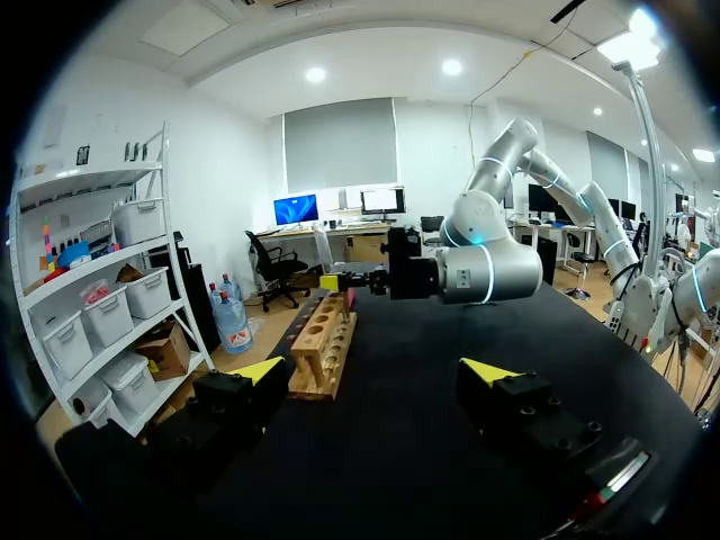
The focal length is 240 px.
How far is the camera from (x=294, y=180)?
9.614ft

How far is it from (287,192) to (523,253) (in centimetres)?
319.4

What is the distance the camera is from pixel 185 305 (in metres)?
1.195

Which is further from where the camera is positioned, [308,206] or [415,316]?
[308,206]

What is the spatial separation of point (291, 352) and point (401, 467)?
176 mm

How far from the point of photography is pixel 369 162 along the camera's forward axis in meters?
2.738

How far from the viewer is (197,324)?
4.750 ft

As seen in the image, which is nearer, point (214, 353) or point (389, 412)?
point (389, 412)

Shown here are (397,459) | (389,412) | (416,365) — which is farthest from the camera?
(416,365)

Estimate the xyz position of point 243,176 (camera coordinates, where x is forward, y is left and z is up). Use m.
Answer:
(2.472, 1.596, 1.237)

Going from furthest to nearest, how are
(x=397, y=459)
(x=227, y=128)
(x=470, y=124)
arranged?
(x=470, y=124), (x=227, y=128), (x=397, y=459)

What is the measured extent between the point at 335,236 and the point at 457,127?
2159 millimetres

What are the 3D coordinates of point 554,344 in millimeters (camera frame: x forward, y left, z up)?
(312, -321, -123)

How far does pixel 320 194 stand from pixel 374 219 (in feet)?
2.701

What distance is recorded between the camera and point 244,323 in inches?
64.27

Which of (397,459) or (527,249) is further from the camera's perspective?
(527,249)

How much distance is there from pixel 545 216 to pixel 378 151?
2208mm

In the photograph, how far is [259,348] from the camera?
5.499ft

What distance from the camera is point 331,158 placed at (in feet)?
9.093

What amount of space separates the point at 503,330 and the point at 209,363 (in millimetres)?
1803

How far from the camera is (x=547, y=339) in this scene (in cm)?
33.3

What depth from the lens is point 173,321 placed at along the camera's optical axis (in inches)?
46.36

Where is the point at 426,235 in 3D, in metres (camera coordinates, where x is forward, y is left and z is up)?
(2.817, -0.680, 0.479)
